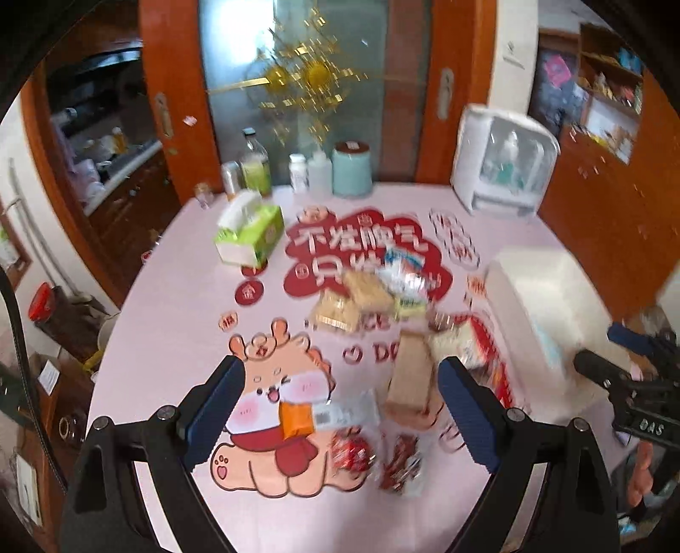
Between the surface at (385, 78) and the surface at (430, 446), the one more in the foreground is the surface at (430, 446).
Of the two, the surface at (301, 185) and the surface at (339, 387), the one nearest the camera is the surface at (339, 387).
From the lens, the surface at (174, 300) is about 0.44 m away.
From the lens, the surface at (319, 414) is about 0.30 m away.
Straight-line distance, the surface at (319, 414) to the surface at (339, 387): 0.05 m.
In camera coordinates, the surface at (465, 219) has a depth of 0.62 m.
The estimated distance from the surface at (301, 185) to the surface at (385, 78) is 0.39 m.
